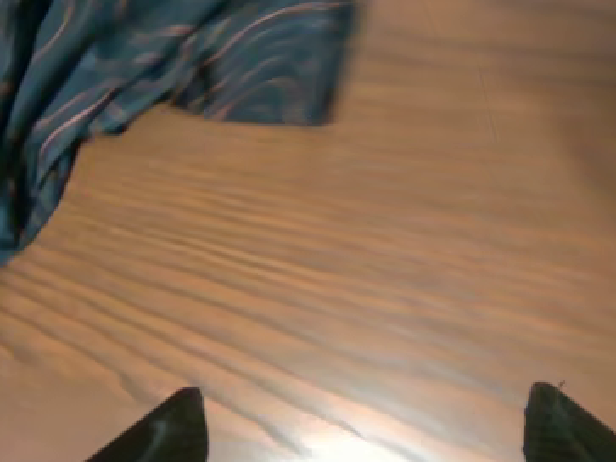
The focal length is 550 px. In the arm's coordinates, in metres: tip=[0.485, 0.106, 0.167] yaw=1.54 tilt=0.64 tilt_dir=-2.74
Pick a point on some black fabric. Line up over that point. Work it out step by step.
Black fabric: at (21, 29)
Spot straight below the gripper: (471, 356)
Error right in the picture ≈ -0.290 m
Error up in the picture ≈ 0.202 m
Picture right, in the arm's axes = (cos(yaw), sin(yaw)) = (cos(1.54), sin(1.54)) = (0.031, 1.000)
Picture up, in the arm's axes = (-sin(yaw), cos(yaw)) = (-1.000, 0.031)
Move = error right × picture right + error up × picture up = -0.290 × (0.031, 1.000) + 0.202 × (-1.000, 0.031) = (-0.211, -0.284) m
New position = tip + move = (0.485, 0.106) + (-0.211, -0.284) = (0.274, -0.178) m
Length of the move = √((-0.211)² + (-0.284)²) = 0.354 m
Lined up before the move (within 0.02 m)? 0.354 ≥ 0.02, so no
